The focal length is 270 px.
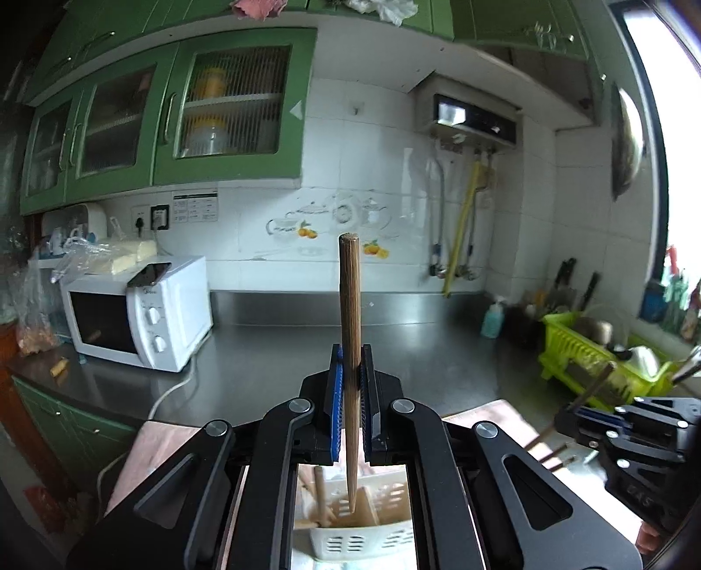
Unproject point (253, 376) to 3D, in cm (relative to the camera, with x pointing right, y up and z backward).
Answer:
(-25.2, -23.6, -62.7)

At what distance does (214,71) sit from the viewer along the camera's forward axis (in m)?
0.46

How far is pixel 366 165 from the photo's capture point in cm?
87.2

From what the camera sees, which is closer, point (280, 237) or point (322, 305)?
point (280, 237)

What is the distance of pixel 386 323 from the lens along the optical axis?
102.6cm

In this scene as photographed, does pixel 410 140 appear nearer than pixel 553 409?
No

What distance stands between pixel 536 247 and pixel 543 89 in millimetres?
621

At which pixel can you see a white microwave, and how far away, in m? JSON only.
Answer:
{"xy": [140, 316], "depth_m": 0.494}

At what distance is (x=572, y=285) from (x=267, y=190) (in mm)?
1205

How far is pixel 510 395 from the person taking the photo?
0.59 metres

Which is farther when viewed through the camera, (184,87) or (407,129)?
(407,129)

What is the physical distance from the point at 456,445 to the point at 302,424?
49 millimetres

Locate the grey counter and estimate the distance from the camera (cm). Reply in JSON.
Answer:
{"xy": [438, 350], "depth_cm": 83.4}

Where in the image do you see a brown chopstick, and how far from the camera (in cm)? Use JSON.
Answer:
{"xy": [349, 324], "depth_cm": 9.9}

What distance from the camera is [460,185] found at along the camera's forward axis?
37.22 inches

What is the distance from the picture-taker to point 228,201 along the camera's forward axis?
81.3 centimetres

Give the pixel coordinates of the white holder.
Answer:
[350, 530]

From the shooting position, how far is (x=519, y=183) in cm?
84.5

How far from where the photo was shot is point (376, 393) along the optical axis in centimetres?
8.7

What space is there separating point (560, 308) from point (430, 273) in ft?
1.78

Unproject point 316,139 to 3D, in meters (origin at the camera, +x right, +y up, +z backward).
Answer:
(-0.124, 0.486, -0.814)
